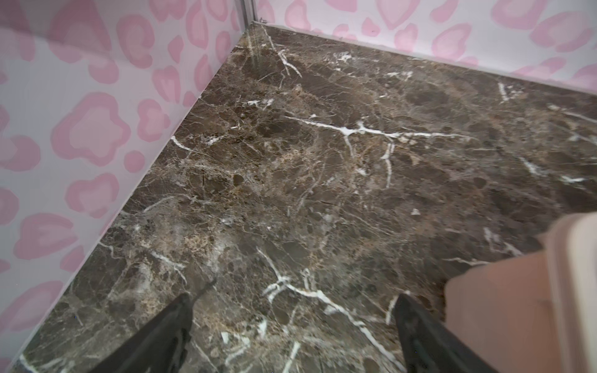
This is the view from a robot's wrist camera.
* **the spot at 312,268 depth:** 0.24m
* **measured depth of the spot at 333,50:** 0.40m
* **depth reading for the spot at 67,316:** 0.23m
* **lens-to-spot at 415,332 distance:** 0.08m
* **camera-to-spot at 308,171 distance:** 0.30m
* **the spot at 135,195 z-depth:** 0.29m
